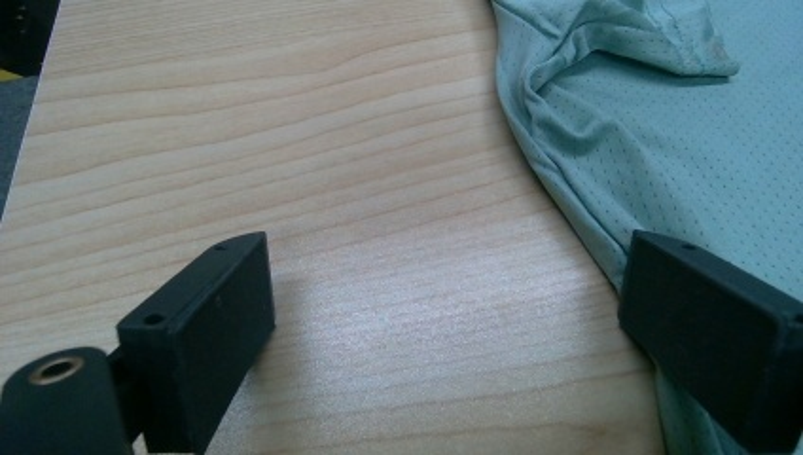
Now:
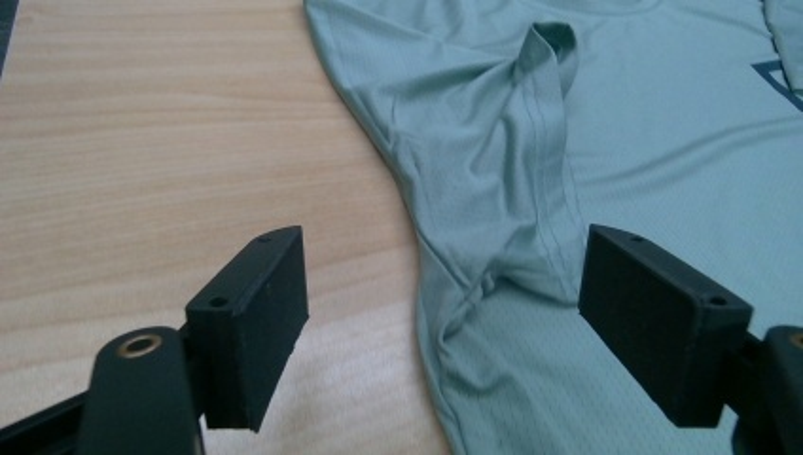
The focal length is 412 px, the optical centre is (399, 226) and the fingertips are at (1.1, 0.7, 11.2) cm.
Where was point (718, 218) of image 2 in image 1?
out of view
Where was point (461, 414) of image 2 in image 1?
[561, 161]
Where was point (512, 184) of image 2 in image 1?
out of view
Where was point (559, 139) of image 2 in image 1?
out of view
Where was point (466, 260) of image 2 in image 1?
[554, 8]
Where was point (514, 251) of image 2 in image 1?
[613, 1]
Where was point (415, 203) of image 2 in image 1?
out of view
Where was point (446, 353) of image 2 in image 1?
[534, 100]
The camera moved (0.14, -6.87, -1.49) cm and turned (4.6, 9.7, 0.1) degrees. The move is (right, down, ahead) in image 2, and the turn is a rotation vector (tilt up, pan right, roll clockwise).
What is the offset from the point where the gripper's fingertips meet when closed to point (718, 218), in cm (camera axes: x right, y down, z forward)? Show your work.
In image 1: out of view, so can't triangulate
Depth ≈ 20.4 cm
Right of the camera ≈ 16.0 cm
Down from the camera ≈ -0.4 cm
From the fingertips = (right, down, depth) − fingertips = (16.0, -0.4, 20.4) − (1.1, 0.7, 11.2) = (14.9, -1.1, 9.2) cm
Between the fingers? no
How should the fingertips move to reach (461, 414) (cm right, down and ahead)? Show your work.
In image 1: (561, 161)
Lens distortion: small
Without the rotation = (561, 161) rotated by (-4.6, -9.7, -0.1) degrees = (484, 197)
Disparity in y = 197 − 414 = -217 px
Pixels from centre = 197 − 226 = -29 px
Depth = (focal length × move down − pixels from centre × move ahead) ÷ disparity = (412 × (-6.87) − (-29) × (-1.49)) ÷ (-217) = (-2830.44 − 43.21) ÷ (-217) = -2873.65 ÷ (-217) = 13.2 cm
Right of the camera = (x − centre x) × depth ÷ focal length = (461 − 399) × 13.2 ÷ 412 = 2.0 cm
Down from the camera = (y − centre y) × depth ÷ focal length = (414 − 226) × 13.2 ÷ 412 = 6.0 cm
From the fingertips = (right, down, depth) − fingertips = (2.0, 6.0, 13.2) − (1.1, 0.7, 11.2) = (0.9, 5.3, 2.0) cm
Between the fingers? no
